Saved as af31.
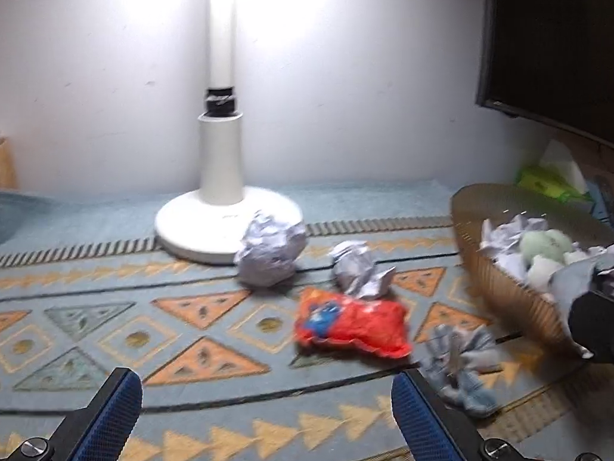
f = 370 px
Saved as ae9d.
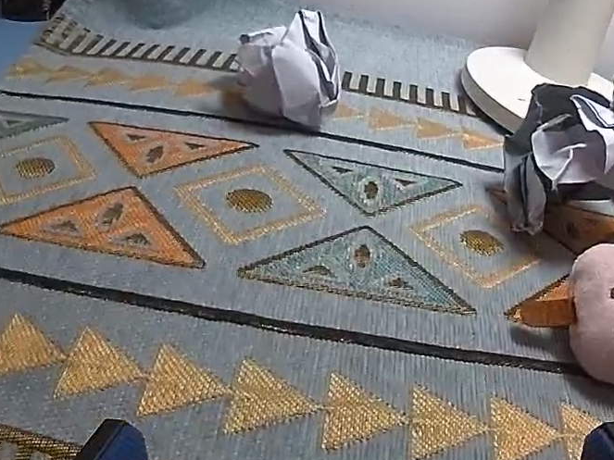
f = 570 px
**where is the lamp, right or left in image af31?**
left

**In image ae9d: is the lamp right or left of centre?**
right

